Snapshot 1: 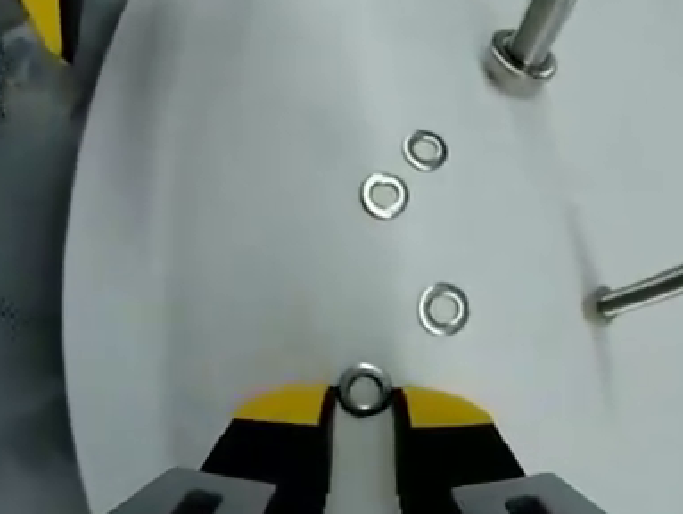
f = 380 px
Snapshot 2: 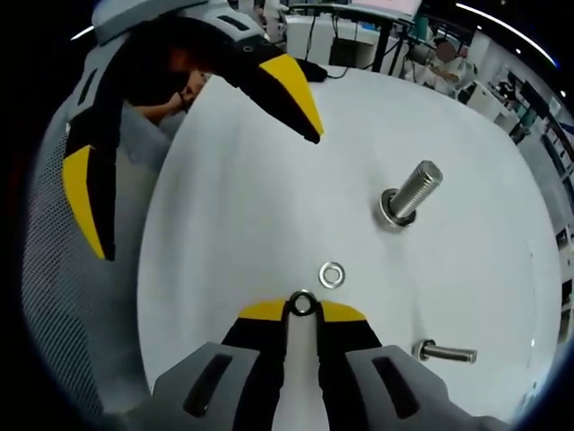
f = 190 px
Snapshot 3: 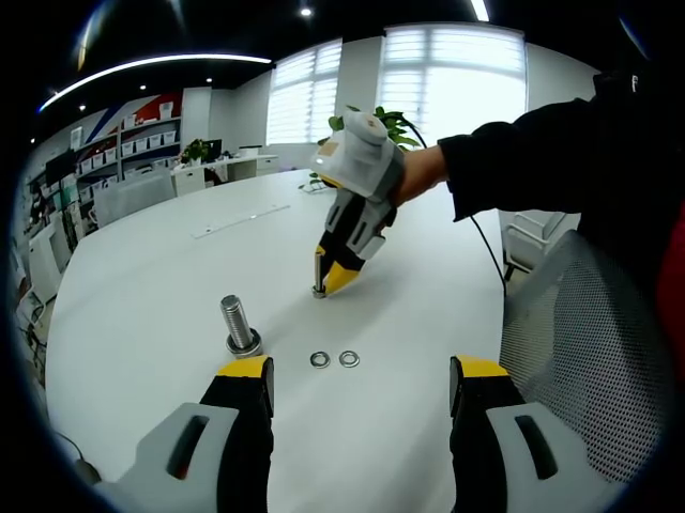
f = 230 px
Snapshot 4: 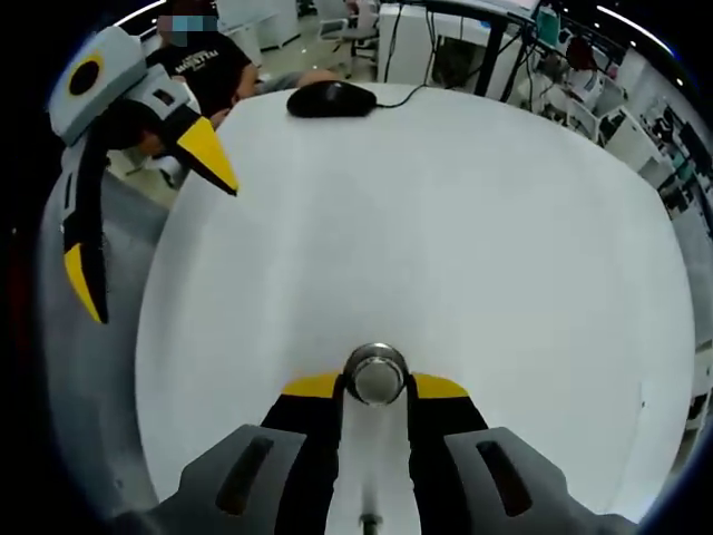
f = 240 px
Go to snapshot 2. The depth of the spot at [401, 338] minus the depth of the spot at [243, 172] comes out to -2.5 inches.
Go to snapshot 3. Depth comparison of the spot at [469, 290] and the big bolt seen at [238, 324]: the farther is the spot at [469, 290].
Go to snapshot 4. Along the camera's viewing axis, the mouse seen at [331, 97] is 8.6 inches out.
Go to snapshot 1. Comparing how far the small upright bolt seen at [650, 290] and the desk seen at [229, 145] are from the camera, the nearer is the small upright bolt.
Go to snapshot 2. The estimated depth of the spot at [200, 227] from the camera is 5.8 inches.
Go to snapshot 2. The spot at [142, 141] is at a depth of 6.2 inches.
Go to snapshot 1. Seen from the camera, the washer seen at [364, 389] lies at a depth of 5.0 inches.
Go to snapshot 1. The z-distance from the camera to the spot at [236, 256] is 5.6 inches.
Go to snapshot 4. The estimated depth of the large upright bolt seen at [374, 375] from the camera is 3.3 inches.
